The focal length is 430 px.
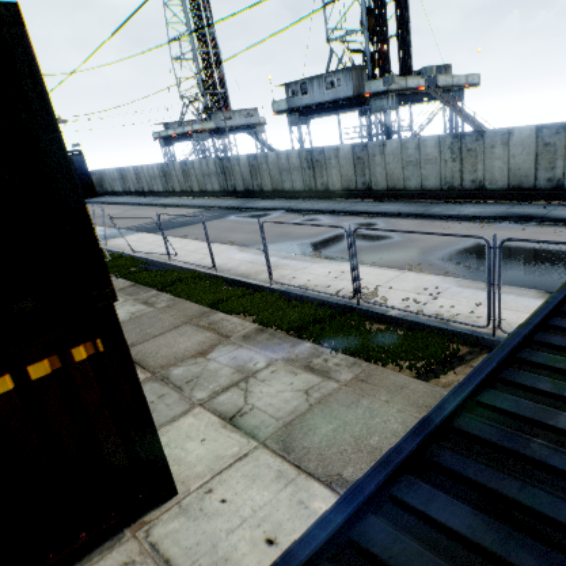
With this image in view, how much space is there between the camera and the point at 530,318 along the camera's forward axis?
3.12 metres

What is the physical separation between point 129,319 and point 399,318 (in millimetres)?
8117

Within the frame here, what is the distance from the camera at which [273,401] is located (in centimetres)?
806

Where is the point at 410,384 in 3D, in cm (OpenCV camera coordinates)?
(235, 187, 770)

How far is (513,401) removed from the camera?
244cm

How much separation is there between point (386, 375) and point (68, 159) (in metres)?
6.16

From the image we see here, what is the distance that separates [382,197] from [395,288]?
1526cm

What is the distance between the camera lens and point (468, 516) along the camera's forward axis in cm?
179

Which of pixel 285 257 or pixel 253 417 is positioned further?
pixel 285 257

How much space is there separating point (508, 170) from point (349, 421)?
1799 centimetres

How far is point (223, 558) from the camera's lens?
515cm

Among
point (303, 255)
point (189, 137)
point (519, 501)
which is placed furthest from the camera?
point (189, 137)

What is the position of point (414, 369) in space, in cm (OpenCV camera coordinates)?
(264, 174, 838)

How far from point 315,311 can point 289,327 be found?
3.47 ft

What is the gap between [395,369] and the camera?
8.59 m

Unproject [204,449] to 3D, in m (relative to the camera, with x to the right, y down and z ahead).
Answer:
(-1.25, 2.72, 7.13)

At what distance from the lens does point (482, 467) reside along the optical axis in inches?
79.7

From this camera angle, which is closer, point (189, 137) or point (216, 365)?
point (216, 365)

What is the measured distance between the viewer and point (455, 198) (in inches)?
888

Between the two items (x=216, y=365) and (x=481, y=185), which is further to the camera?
(x=481, y=185)

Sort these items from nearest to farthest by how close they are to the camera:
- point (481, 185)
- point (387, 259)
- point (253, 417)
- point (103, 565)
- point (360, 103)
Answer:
point (103, 565) → point (253, 417) → point (387, 259) → point (481, 185) → point (360, 103)

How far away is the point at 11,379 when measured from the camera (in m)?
4.86

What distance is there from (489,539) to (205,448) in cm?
609
